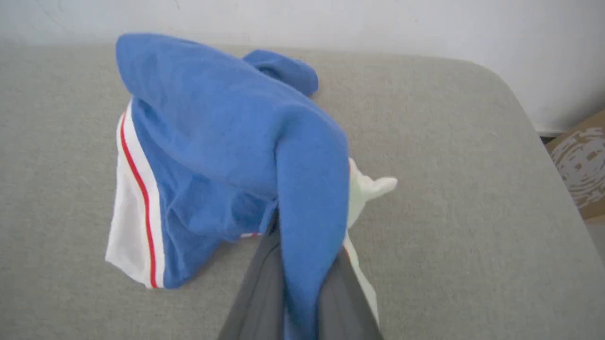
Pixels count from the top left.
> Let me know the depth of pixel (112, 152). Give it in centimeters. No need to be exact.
I'd say 24 cm.
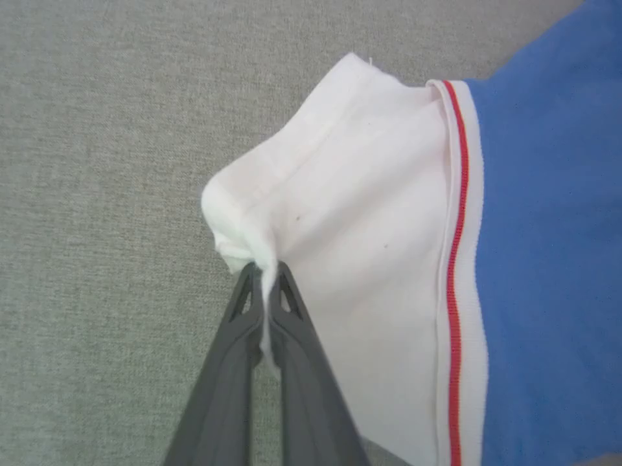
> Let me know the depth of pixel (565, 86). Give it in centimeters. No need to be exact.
I'd say 17 cm.
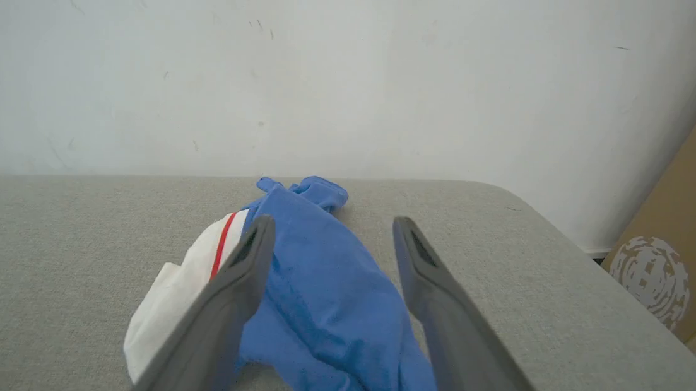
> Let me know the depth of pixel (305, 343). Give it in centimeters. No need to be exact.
I'd say 20 cm.
